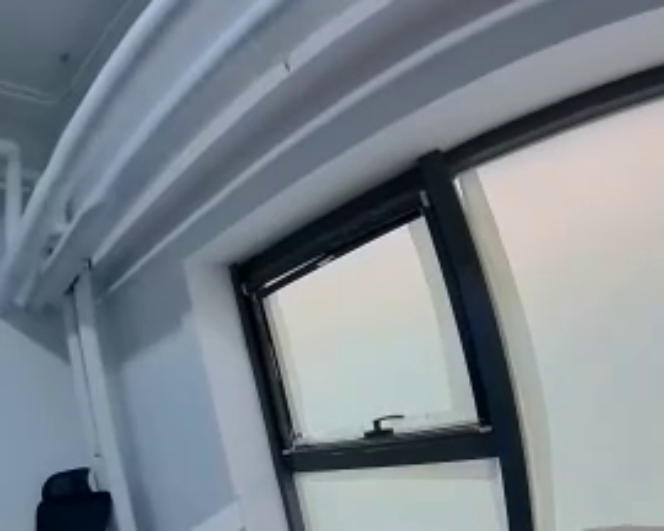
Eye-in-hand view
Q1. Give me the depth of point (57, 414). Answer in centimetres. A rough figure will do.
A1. 152 cm

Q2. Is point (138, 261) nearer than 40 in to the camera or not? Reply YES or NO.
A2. NO

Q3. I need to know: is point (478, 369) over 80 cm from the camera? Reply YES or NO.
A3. YES

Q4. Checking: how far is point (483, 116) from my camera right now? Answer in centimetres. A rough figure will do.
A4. 108 cm

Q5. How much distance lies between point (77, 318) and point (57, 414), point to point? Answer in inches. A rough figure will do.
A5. 22 in

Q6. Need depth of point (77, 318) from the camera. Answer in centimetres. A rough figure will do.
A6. 154 cm

